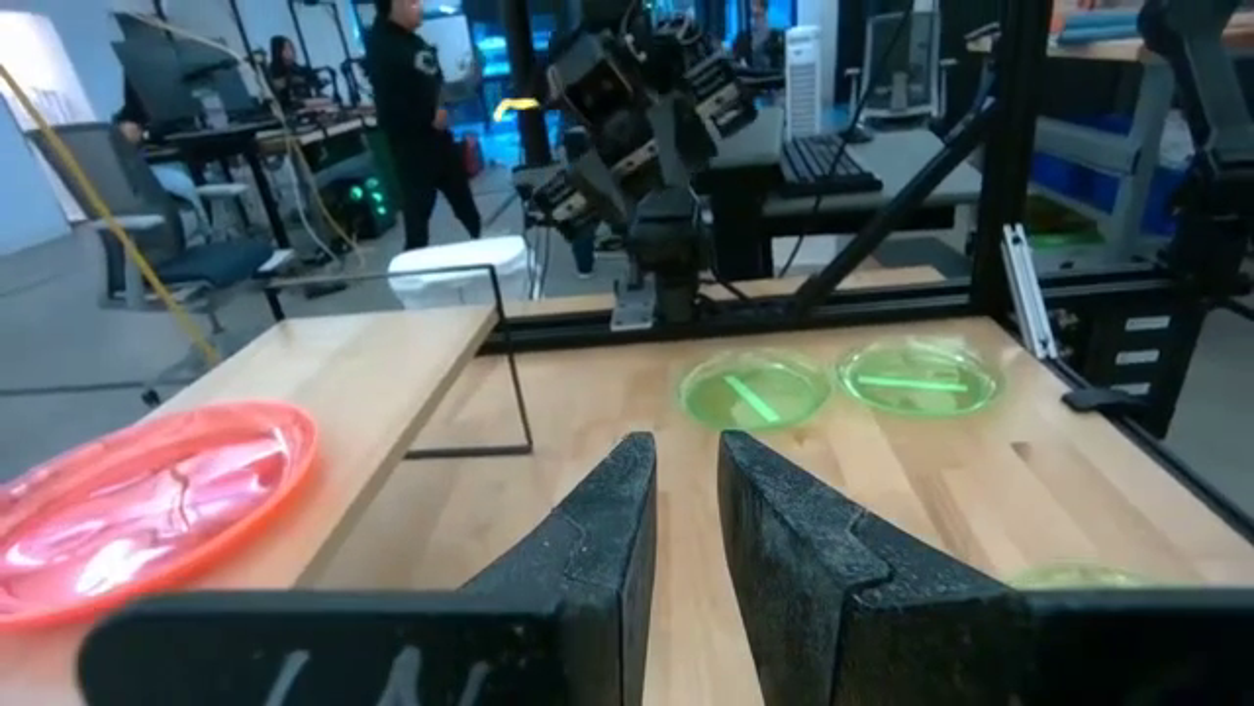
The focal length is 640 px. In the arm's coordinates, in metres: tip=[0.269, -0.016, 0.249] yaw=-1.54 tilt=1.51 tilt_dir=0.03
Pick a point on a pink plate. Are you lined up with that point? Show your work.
Pink plate: at (157, 501)
Going straight down, the gripper lands: below the image
Offset right in the image ≈ -0.266 m
Offset up in the image ≈ 0.172 m
Image right, in the arm's axes = (cos(yaw), sin(yaw)) = (cos(-1.54), sin(-1.54)) = (0.031, -1.000)
Image up, in the arm's axes = (-sin(yaw), cos(yaw)) = (1.000, 0.031)
Move = offset right * image right + offset up * image up = -0.266 * (0.031, -1.000) + 0.172 * (1.000, 0.031) = (0.164, 0.271) m
Goal = tip + move = (0.269, -0.016) + (0.164, 0.271) = (0.433, 0.255) m
Distance to move = sqrt(0.164^2 + 0.271^2) = 0.317 m
Lined up (within 0.02 m)? 0.317 >= 0.02, so no
